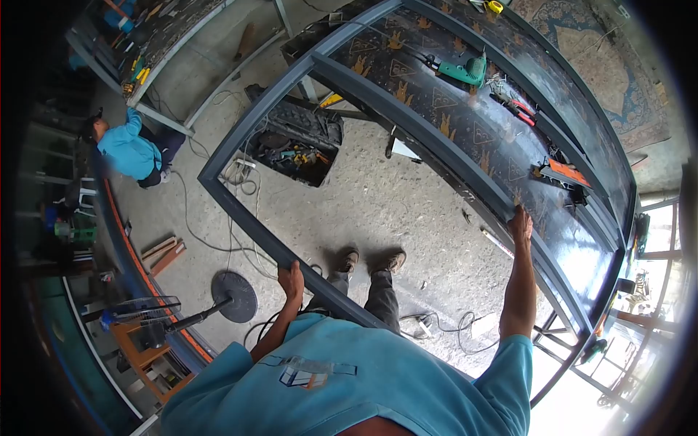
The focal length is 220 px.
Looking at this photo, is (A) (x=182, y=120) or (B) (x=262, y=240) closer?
(B) (x=262, y=240)

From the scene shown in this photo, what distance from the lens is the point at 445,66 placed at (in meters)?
0.56

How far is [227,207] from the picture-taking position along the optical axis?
56.4 cm

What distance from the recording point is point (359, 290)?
131.9cm

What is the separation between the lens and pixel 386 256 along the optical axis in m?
1.33

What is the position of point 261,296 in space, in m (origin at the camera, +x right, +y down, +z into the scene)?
(-0.632, 0.544, 1.319)

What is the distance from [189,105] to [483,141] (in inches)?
81.36

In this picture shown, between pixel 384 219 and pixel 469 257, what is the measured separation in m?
0.63

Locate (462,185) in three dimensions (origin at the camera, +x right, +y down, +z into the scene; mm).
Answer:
(313, -86, 605)

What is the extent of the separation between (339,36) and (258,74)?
1.22 metres

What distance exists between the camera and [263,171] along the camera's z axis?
1.35 m

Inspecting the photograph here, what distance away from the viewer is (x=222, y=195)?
57.7 cm

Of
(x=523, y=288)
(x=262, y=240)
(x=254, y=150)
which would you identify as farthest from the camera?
(x=254, y=150)

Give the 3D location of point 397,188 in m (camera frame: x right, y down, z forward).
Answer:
(0.253, -0.159, 1.340)

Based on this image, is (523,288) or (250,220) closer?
(523,288)

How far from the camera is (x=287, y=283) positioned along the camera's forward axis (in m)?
0.50

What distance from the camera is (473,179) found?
0.57 metres

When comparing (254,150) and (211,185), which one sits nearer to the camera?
(211,185)

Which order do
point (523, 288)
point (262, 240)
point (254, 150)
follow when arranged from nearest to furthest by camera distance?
point (523, 288), point (262, 240), point (254, 150)

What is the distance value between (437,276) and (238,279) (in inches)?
51.74

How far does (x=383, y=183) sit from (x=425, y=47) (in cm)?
85.0

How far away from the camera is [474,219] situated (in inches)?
51.66

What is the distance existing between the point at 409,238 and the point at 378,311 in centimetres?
70.3
